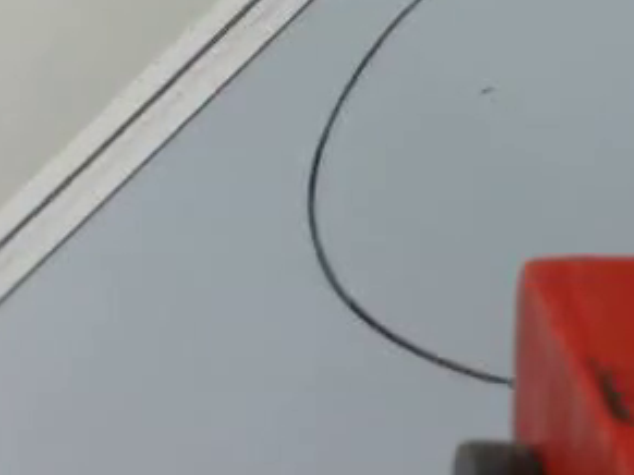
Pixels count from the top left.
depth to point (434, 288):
0.327 metres.
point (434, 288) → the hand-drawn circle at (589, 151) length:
0.053 metres.
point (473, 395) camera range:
0.321 metres.
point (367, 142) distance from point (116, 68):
0.069 metres.
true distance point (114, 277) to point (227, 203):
0.034 metres.
